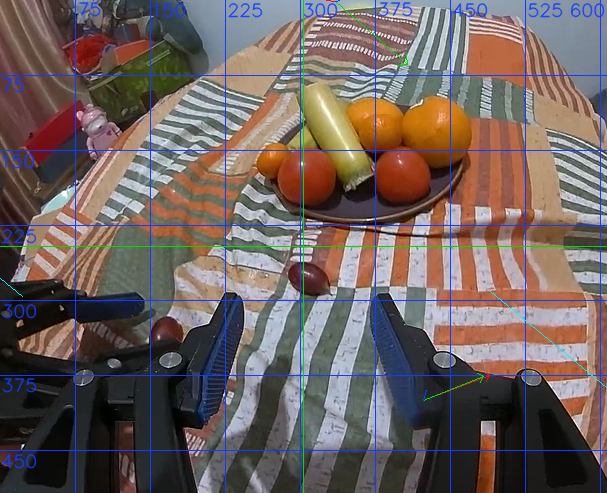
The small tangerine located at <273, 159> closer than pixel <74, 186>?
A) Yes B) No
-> A
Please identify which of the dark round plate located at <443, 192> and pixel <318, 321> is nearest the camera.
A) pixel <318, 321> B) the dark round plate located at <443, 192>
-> A
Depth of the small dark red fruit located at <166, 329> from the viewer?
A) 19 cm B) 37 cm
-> A
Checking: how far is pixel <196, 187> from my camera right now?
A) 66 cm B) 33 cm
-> B
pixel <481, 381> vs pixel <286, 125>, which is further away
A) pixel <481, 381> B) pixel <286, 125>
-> B
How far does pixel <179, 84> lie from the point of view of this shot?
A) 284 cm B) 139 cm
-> B
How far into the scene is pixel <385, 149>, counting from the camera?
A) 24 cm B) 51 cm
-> A
